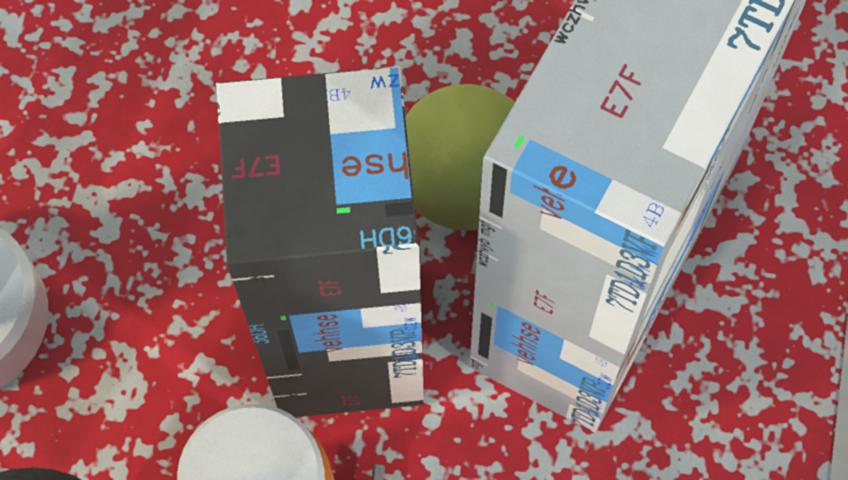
what is distance between the box at column 611, row 186 and point column 341, row 350 about 7 inches
What's the depth to point column 565, row 9? about 32 inches
Based on this photo, what's the distance between point column 697, row 63 and point column 743, row 375? about 10 inches
Distance from point column 565, row 9 to point column 34, row 292? about 11 inches
Order point column 34, row 292 and the box at column 611, row 186 by distance to the camera: which is closest? the box at column 611, row 186
Judging from the image, how far is point column 664, row 73 from point column 428, row 318? about 10 inches
Point column 428, row 318 closer than point column 664, row 73? (Y/N) N
